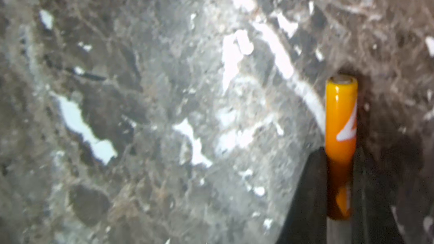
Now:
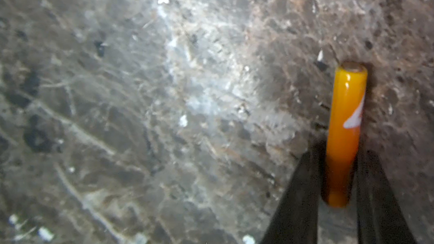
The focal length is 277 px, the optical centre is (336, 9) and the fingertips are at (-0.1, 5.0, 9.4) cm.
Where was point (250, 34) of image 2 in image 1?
[117, 204]
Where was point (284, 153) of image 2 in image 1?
out of view
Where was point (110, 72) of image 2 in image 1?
[7, 190]
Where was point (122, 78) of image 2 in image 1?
[14, 198]
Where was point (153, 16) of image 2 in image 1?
[49, 161]
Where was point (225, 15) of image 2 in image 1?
[102, 182]
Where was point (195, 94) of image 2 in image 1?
[63, 232]
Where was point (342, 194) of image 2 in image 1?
out of view
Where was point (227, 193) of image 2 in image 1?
out of view
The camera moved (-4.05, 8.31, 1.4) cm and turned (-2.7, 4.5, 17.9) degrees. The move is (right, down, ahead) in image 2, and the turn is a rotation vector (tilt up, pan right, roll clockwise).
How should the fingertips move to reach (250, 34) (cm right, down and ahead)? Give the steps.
Match in image 1: (117, 204)
Lens distortion: small
With the camera's turn undone = (117, 204) rotated by (2.7, -4.5, -17.9) degrees = (161, 257)
Shift in y = 257 - 34 = 223 px
Pixels from centre = 257 - 9 = 248 px
Depth = (focal length * move down - pixels from centre * move ahead) / shift = (277 * 8.31 - 248 * 1.4) / 223 = (2301.87 - 347.2) / 223 = 1954.67 / 223 = 8.8 cm
Right of the camera = (x - centre x) * depth / focal length = (250 - 336) * 8.8 / 277 = -2.7 cm
Down from the camera = (y - centre y) * depth / focal length = (34 - 9) * 8.8 / 277 = 0.8 cm
From the fingertips = (right, down, depth) - fingertips = (-2.7, 0.8, 8.8) - (-0.1, 5.0, 9.4) = (-2.6, -4.2, -0.6) cm
Is that point where the fingertips would close? no
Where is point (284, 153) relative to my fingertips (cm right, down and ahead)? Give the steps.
Match in image 1: out of view, so can't triangulate
Depth by eye: about 9.7 cm
Right of the camera: about -1.8 cm
Down from the camera: about 4.8 cm
From the fingertips = (right, down, depth) - fingertips = (-1.8, 4.8, 9.7) - (-0.1, 5.0, 9.4) = (-1.7, -0.2, 0.3) cm
Is that point where the fingertips would close? yes
